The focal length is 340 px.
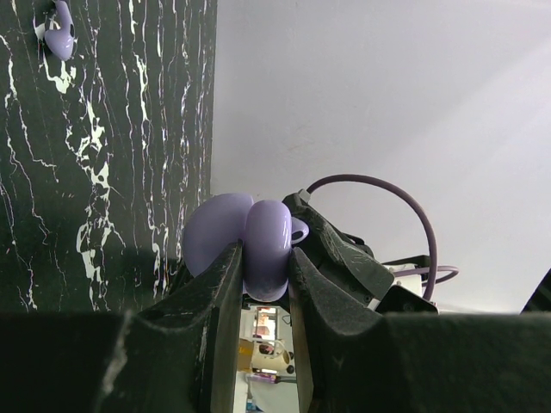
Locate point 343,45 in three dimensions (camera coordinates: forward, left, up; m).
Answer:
(0.689, -0.152, 0.336)

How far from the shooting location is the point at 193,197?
618 millimetres

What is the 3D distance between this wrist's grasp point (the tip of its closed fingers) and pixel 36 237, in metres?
0.142

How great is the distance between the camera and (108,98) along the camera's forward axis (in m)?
0.262

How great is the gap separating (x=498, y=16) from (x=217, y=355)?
2.765 feet

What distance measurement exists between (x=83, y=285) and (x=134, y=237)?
0.100 metres

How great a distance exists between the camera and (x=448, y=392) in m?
0.030

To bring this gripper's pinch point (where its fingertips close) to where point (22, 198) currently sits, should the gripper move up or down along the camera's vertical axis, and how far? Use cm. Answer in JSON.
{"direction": "up", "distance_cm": 2.5}

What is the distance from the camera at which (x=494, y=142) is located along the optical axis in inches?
29.60

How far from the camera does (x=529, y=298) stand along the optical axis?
941 mm

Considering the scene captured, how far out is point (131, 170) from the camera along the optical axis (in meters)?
0.324

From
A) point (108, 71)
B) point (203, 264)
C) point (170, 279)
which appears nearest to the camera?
point (203, 264)

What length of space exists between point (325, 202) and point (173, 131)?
1.588 ft

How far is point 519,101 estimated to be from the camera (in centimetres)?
71.3

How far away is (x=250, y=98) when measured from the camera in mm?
741

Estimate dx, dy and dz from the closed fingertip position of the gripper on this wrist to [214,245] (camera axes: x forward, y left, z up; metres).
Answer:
(0.003, 0.023, 0.002)

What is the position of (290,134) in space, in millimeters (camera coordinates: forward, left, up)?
(774, -49, 170)

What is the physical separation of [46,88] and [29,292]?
0.118 meters

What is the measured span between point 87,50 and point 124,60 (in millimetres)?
59

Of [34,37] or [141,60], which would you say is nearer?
[34,37]

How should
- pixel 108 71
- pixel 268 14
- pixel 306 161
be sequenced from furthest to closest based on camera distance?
pixel 306 161 → pixel 268 14 → pixel 108 71

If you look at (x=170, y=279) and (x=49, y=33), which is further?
(x=170, y=279)

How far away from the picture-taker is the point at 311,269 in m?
0.112

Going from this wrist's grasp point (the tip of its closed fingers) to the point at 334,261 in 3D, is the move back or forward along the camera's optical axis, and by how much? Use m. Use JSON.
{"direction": "forward", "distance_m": 0.055}

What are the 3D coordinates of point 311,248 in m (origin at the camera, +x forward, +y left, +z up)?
(0.206, -0.026, -0.024)

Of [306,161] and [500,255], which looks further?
[500,255]

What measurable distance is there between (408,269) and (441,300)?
2.060 feet
